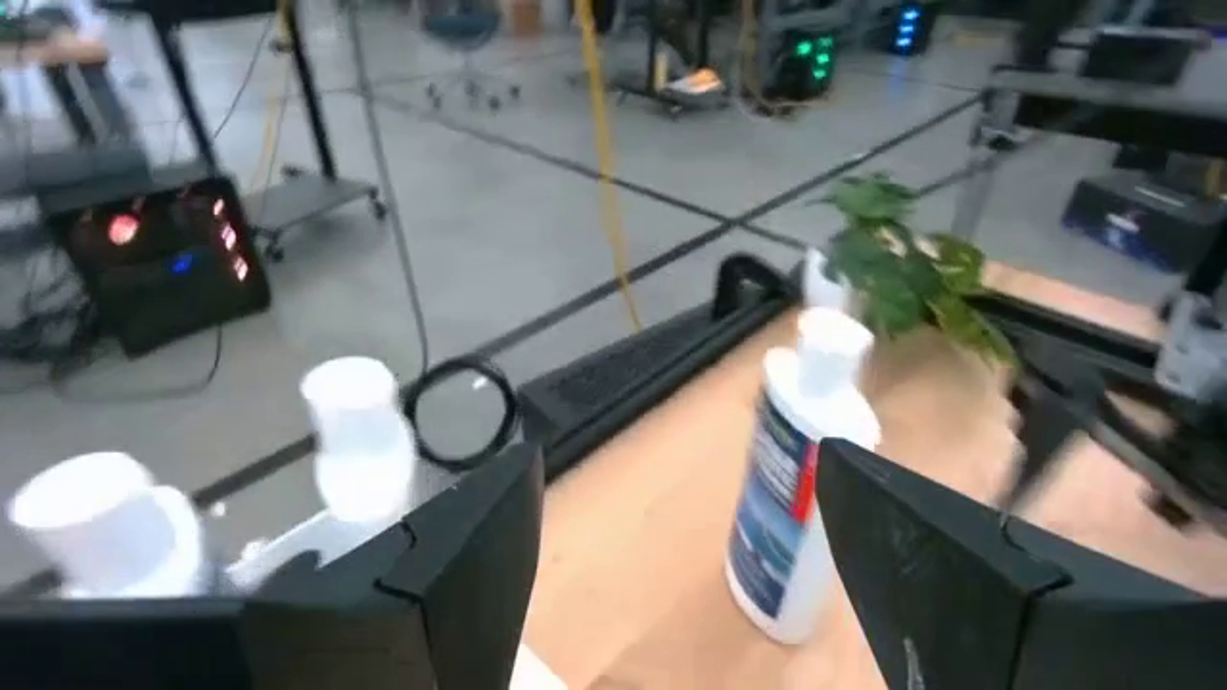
Input: A graduated filter darkens the photo progressively toward its bottom edge. Which of the plant or the white bottle seen at x=815, y=409 gets darkened more?
Output: The white bottle
Input: If the camera moved only as far as the white cap seen at x=833, y=344 is away, would it still fall short of the plant?
Output: Yes
Input: Picture a shutter sliding up over the image from the bottom. Which gets covered first: the white bottle seen at x=815, y=409 or the plant?
Output: The white bottle
Input: To centre the plant in the photo, should the camera be panned right or left?
Output: Right
